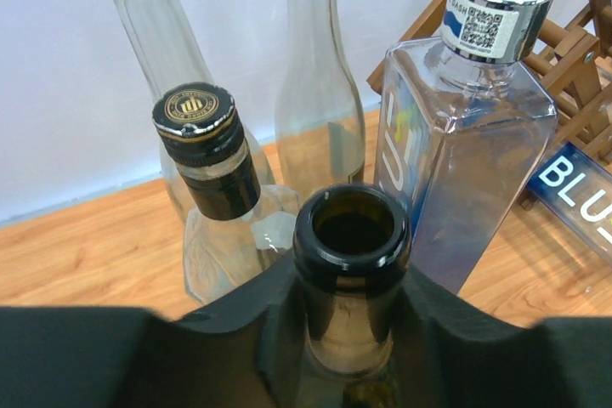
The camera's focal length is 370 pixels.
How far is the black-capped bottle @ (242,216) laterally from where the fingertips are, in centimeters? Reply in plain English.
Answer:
Centering the tool tip on the black-capped bottle @ (242,216) calls for a sideways translation of 5 cm left.
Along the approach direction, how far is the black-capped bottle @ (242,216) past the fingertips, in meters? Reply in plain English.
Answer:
In the pointing direction, the distance still to close between the jaws and the black-capped bottle @ (242,216) is 0.02 m.
